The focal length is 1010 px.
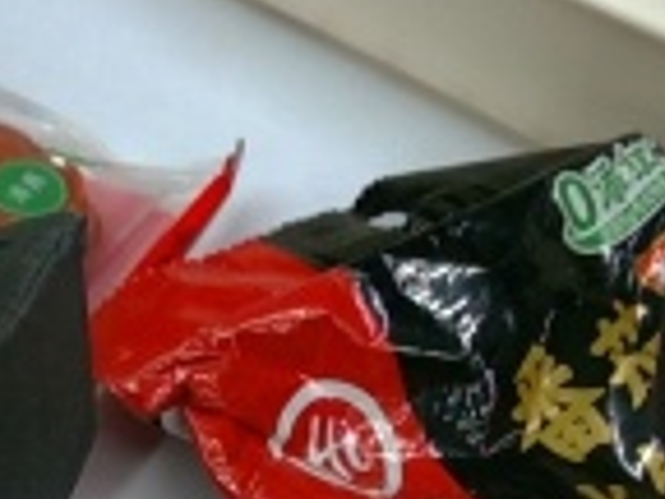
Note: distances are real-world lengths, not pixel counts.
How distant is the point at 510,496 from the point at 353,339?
0.041 m

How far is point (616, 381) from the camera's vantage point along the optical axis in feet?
0.686

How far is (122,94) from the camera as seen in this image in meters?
0.277

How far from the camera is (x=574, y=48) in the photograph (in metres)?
0.255

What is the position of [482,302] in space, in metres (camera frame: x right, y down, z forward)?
(0.030, 0.011, 0.205)

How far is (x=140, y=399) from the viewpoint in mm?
172

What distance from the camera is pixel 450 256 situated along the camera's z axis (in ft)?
0.684

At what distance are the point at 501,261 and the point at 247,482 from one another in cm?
7.7

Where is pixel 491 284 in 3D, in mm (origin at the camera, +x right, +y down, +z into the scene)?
(33, 7, 208)

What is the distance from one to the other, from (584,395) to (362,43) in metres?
0.137

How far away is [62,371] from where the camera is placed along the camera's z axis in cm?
9.4

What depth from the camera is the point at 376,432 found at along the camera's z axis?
0.609 ft

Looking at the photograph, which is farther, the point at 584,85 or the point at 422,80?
the point at 422,80

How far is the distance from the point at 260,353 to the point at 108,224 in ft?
0.178

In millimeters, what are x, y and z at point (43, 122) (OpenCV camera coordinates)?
(-74, -32, 258)

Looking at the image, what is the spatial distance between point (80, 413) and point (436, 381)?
0.349 feet

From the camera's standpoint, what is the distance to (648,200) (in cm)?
23.7

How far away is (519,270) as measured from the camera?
0.699ft

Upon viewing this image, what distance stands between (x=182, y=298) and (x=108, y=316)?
0.048 ft
